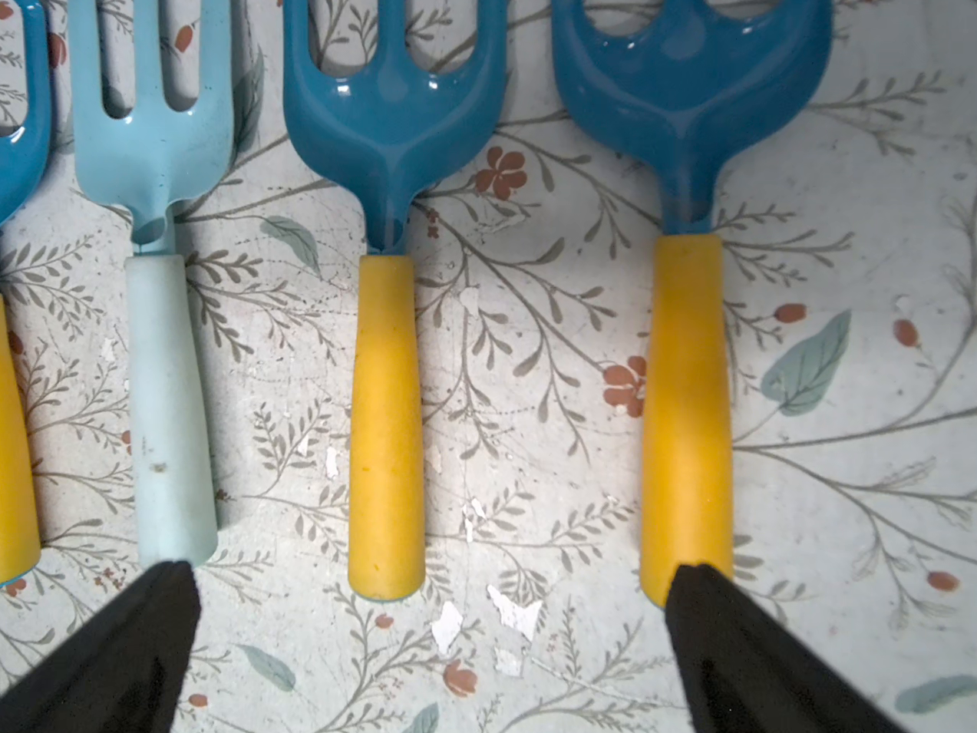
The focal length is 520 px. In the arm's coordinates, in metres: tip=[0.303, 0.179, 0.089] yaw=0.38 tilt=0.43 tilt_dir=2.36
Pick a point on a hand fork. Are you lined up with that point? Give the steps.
Hand fork: pixel (677, 92)
Where the gripper would land: (486, 437)
Offset right in the picture ≈ 0.055 m
Offset up in the picture ≈ 0.102 m
Picture right, in the arm's axes = (cos(yaw), sin(yaw)) = (cos(0.38), sin(0.38)) = (0.929, 0.371)
Picture up, in the arm's axes = (-sin(yaw), cos(yaw)) = (-0.371, 0.929)
Move = offset right * picture right + offset up * picture up = 0.055 * (0.929, 0.371) + 0.102 * (-0.371, 0.929) = (0.013, 0.115) m
New position = tip + move = (0.303, 0.179) + (0.013, 0.115) = (0.316, 0.294) m
Length of the move = sqrt(0.013^2 + 0.115^2) = 0.116 m
Lined up (within 0.02 m)? 0.116 >= 0.02, so no
